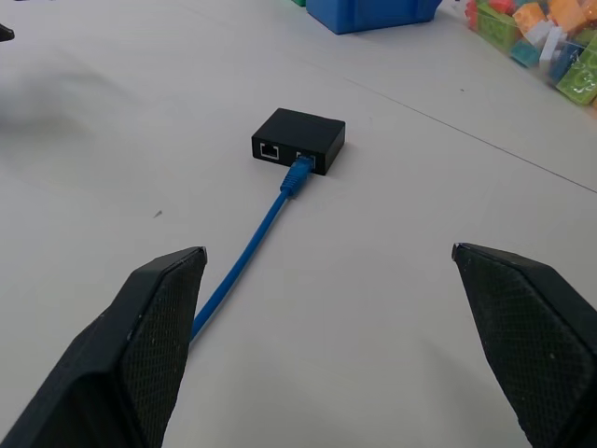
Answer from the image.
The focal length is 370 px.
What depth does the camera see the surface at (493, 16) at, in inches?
16.3 in

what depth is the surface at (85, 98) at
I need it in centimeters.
32.0 cm

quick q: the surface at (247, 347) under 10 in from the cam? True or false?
true

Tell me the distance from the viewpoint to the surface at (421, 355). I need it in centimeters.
14.2 cm

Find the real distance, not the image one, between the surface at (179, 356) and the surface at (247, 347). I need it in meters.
0.076 m

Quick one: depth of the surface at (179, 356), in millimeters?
81 mm

